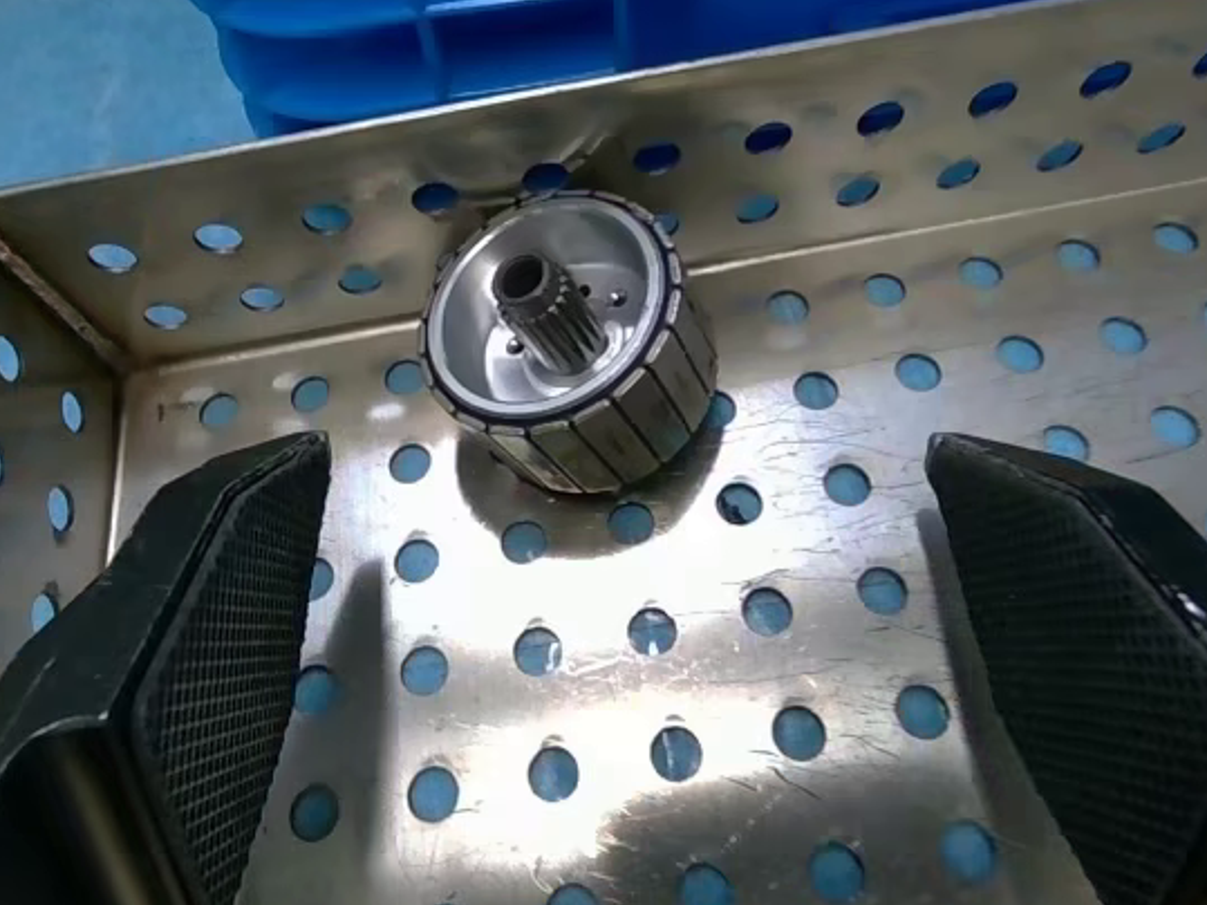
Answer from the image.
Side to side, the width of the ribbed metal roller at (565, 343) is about 3 cm.
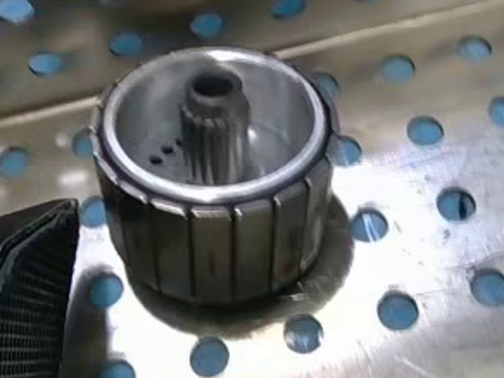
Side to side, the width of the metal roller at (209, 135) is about 3 cm.
